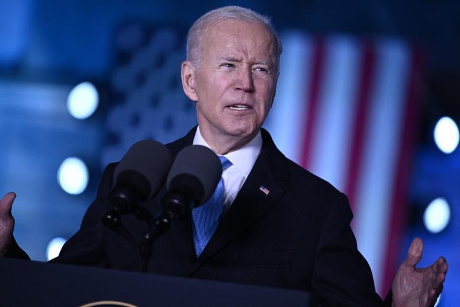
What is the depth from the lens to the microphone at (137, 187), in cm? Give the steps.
Opposite edges: (164, 145), (104, 222)
Actual size across the line of sight ≈ 16.3 cm
Apparent size = √((164 − 104)² + (222 − 145)²) = 98 px
Focal length ≈ 3670 px
Depth = focal length × actual size ÷ apparent size = 3670 × 16.3 ÷ 98 = 610.4 cm
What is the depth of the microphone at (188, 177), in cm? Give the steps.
Opposite edges: (206, 147), (174, 218)
Actual size across the line of sight ≈ 12.8 cm
Apparent size = √((206 − 174)² + (218 − 147)²) = 78 px
Depth = focal length × actual size ÷ apparent size = 3670 × 12.8 ÷ 78 = 602.3 cm
